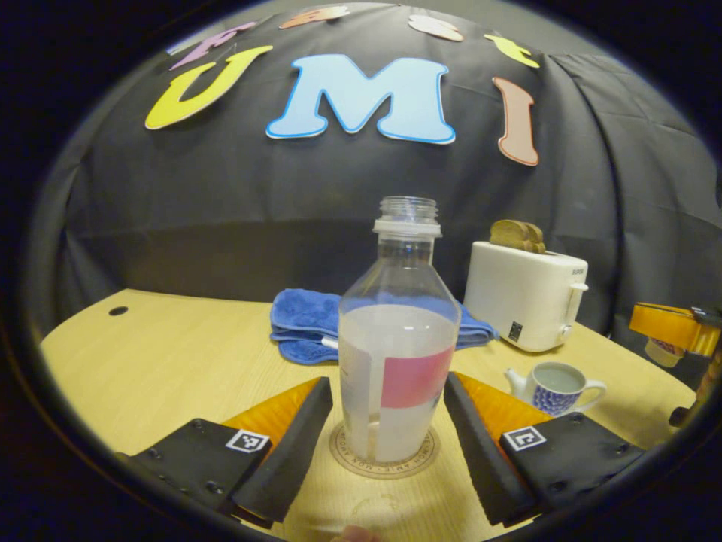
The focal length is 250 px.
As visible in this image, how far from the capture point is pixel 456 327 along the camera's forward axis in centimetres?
10.0

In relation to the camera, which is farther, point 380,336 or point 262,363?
point 262,363

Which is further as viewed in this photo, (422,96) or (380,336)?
(422,96)

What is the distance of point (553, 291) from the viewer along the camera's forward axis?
0.27 metres

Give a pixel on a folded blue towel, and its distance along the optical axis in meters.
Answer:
(306,330), 0.319 meters

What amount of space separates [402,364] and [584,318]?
71.4 cm

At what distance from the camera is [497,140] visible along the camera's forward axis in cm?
41.5

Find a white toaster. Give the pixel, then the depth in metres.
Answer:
(520,293), 0.315 metres

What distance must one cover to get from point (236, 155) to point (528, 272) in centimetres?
58.5

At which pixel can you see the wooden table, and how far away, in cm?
(186,354), 26.7 cm

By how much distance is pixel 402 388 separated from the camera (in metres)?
0.09

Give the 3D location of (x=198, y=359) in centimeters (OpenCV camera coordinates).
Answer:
(-23.4, 13.8, 26.3)

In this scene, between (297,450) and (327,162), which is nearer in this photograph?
(297,450)

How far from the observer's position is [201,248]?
43.7cm

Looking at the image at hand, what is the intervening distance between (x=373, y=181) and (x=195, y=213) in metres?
0.38

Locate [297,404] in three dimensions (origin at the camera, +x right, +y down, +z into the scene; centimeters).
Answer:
(-3.6, 8.0, 10.7)

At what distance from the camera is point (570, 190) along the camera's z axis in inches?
17.02

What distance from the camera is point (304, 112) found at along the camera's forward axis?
1.236ft

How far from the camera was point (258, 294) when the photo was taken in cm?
47.6

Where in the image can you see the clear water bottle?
[395,360]

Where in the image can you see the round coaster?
(351, 461)

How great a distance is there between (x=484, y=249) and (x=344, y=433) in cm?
40.4
